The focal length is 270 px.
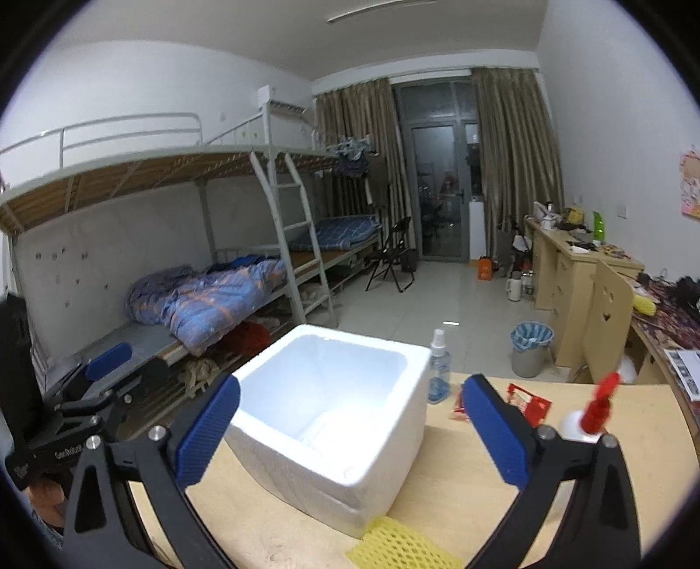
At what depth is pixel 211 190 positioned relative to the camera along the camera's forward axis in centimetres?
222.6

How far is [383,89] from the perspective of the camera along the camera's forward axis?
279.6 cm

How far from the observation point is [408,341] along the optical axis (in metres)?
1.904

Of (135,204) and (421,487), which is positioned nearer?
(421,487)

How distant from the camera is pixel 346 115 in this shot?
10.523 feet

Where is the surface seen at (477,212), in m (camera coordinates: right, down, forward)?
(1.626, -1.093, 3.044)

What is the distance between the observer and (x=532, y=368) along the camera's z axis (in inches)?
49.74

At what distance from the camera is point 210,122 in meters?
2.007

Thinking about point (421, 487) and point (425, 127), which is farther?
point (425, 127)

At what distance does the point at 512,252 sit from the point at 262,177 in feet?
8.130

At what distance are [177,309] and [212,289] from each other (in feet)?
0.794

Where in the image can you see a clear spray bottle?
(440, 368)

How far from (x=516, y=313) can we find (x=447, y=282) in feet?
3.166

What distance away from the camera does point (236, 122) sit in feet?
7.465

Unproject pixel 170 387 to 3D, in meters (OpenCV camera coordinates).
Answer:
(-1.163, 0.574, 1.386)

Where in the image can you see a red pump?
(591, 416)

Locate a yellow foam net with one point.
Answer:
(394, 543)

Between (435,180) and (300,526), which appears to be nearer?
(300,526)

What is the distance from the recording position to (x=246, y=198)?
8.671ft

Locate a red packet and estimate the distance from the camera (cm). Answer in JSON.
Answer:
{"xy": [530, 401], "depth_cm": 31.4}

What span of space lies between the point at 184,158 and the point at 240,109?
1.703 meters
